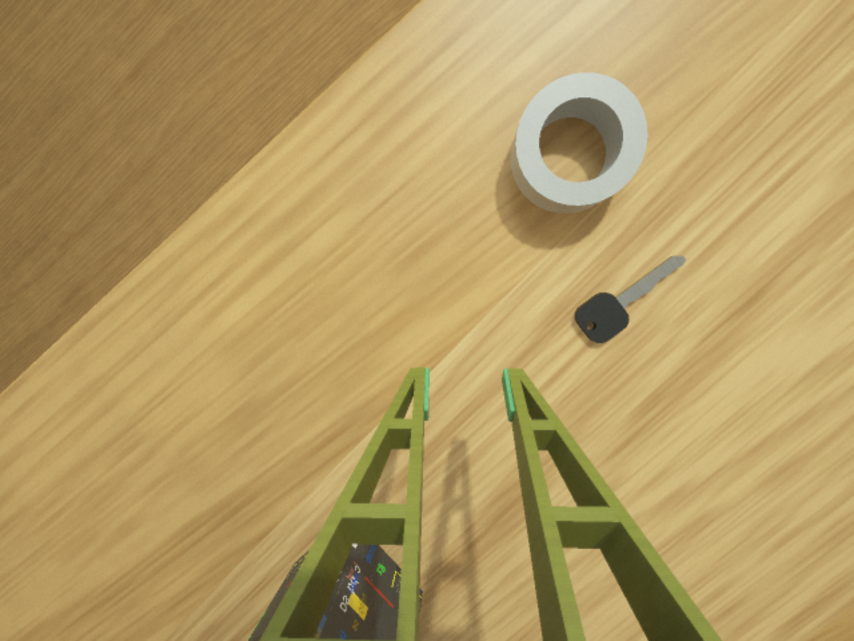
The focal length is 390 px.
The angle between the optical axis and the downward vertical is 8°.
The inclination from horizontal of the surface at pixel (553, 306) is 0°.
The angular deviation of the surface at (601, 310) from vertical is 90°.
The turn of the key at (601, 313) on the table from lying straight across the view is 39°.
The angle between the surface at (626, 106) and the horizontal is 0°.
